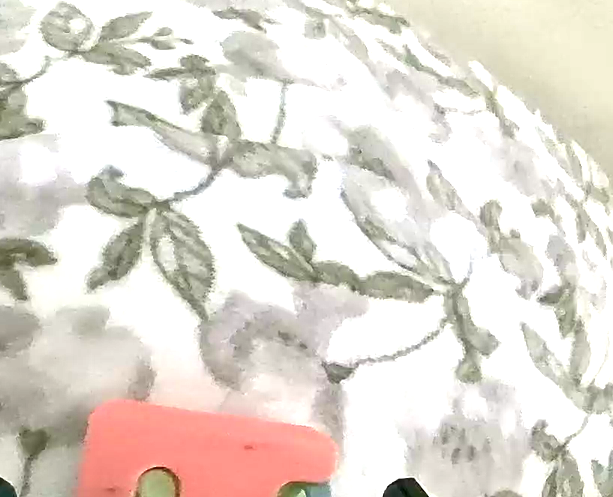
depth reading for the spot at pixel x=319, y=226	17.7 cm
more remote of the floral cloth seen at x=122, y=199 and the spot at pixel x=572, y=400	the spot at pixel x=572, y=400
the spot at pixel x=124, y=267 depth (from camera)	14.0 cm
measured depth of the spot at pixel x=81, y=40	18.5 cm
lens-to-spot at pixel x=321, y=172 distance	19.1 cm
